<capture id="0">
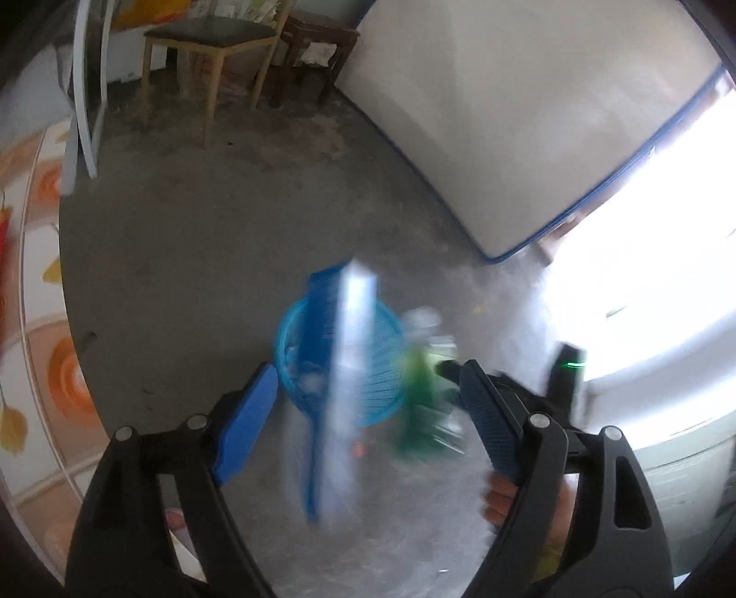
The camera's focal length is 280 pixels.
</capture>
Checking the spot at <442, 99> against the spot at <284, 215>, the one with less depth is the spot at <284, 215>.
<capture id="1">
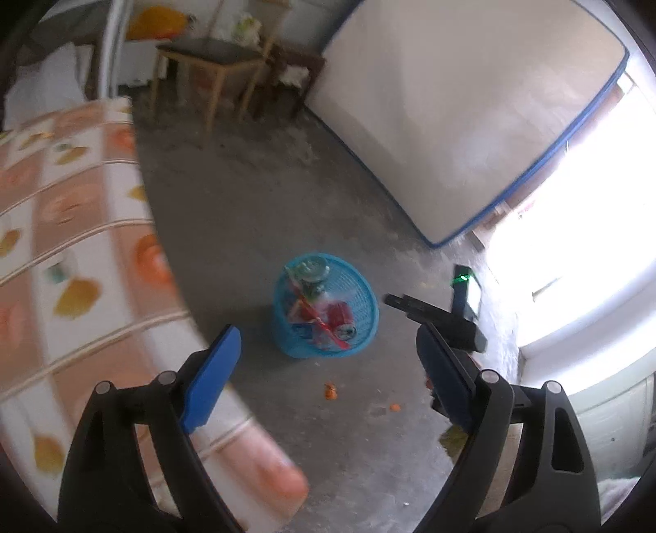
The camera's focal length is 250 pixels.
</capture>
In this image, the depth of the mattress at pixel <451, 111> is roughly 0.972 m.
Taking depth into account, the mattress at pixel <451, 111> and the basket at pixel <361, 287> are 1.014 m apart.
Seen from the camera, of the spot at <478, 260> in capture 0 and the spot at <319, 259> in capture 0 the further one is the spot at <478, 260> in capture 0.
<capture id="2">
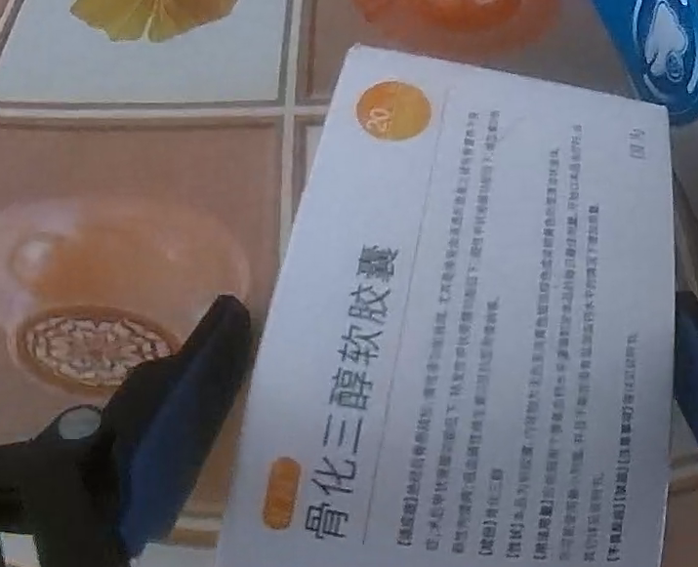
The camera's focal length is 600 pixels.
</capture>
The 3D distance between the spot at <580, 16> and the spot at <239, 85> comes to 0.105 m.
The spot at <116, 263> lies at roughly 0.134 m from the camera.
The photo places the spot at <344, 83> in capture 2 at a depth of 0.117 m.
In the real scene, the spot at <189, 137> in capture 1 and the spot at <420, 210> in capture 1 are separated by 1.206 m, point to point.
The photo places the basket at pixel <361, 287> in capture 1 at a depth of 0.638 m.
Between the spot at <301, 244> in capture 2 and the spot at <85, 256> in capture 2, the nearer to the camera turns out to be the spot at <301, 244> in capture 2.
